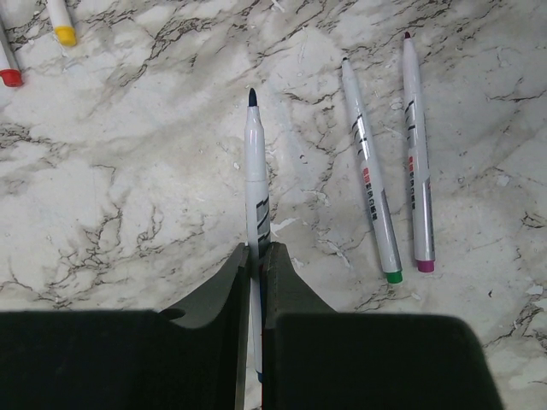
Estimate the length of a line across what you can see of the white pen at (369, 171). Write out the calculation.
Actual size ≈ 13.2 cm
Edges: (344, 58), (394, 283)
Size in the image = √((394 − 344)² + (283 − 58)²) = 230 px
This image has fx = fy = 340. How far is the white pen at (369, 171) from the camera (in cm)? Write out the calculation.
Depth = focal length × actual size ÷ size in the image = 340 × 13.2 ÷ 230 = 19.5 cm
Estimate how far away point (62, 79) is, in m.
0.208
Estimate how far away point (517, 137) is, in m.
0.183
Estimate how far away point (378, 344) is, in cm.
3.3
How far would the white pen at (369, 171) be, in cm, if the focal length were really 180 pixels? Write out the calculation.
Depth = focal length × actual size ÷ size in the image = 180 × 13.2 ÷ 230 = 10.3 cm
